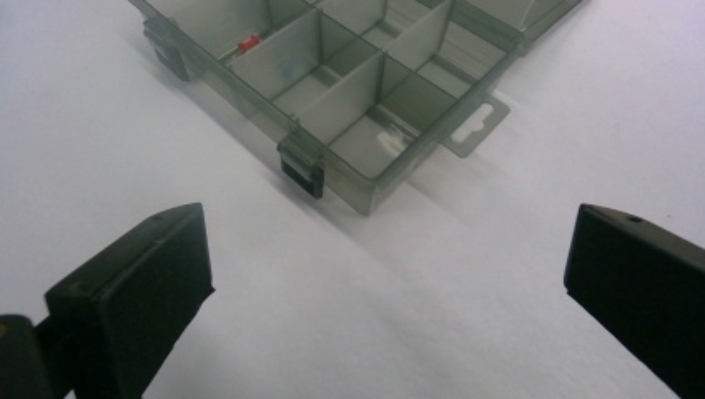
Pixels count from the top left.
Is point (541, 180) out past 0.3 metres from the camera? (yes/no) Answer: no
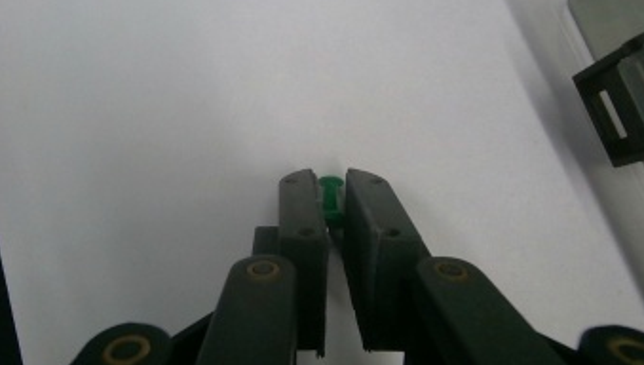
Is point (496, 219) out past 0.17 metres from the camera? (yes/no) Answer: no
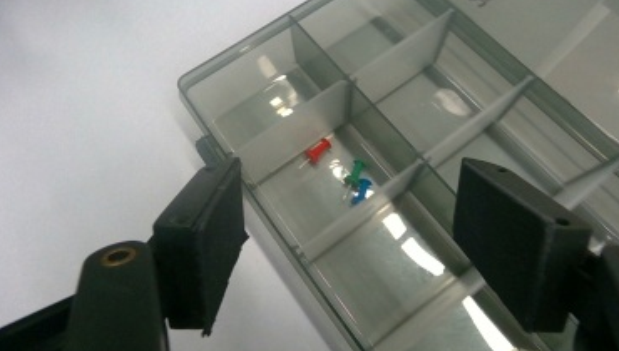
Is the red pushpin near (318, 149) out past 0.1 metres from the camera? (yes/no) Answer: yes
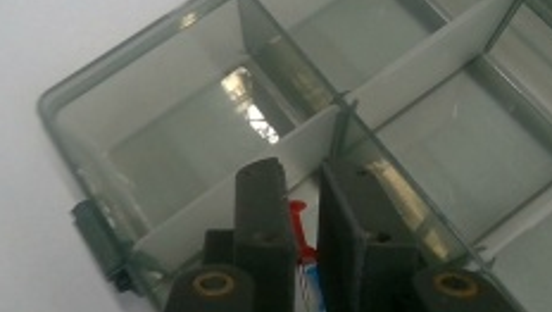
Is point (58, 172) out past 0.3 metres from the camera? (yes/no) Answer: no
